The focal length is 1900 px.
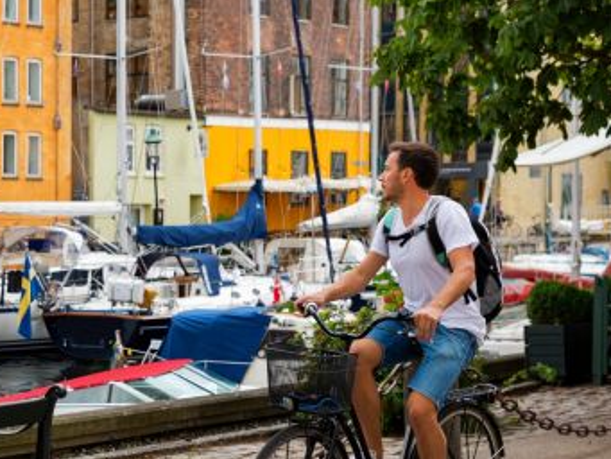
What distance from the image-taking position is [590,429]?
1447 cm

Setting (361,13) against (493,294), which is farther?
(361,13)

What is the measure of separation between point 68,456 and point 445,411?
640 centimetres

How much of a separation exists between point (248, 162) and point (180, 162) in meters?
4.40

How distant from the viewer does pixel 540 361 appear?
2013 centimetres

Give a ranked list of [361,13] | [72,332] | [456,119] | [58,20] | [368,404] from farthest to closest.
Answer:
[361,13]
[58,20]
[72,332]
[456,119]
[368,404]

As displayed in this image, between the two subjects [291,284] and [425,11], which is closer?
[425,11]

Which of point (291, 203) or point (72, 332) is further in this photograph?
point (291, 203)

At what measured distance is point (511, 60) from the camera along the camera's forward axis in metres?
17.6

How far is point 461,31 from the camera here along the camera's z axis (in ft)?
59.4

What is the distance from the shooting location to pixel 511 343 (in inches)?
1002

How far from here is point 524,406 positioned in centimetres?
1791

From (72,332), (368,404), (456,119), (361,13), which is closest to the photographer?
(368,404)

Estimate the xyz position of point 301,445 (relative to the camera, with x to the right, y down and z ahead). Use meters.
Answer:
(-0.02, 0.97, 8.53)

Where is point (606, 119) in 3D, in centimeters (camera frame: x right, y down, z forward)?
(282, -104, 1815)

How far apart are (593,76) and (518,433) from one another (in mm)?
4131

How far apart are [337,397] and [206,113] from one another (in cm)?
6105

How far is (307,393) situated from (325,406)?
137 millimetres

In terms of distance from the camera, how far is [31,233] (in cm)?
4168

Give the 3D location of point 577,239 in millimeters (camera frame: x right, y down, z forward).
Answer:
(5325, 194, 37774)

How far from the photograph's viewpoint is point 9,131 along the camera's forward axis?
62.1 meters

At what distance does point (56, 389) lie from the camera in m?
9.15

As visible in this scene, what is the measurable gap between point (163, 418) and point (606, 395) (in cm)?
484
